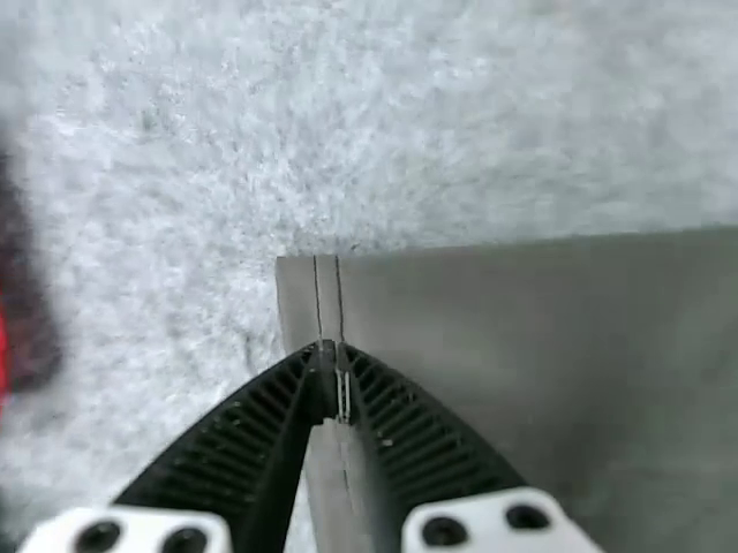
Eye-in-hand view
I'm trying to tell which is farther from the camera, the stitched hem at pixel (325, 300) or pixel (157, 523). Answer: stitched hem at pixel (325, 300)
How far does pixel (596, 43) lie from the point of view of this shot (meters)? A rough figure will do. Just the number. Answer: 0.17
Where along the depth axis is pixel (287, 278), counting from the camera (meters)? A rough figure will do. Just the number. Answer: 0.17
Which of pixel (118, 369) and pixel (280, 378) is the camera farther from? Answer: pixel (118, 369)
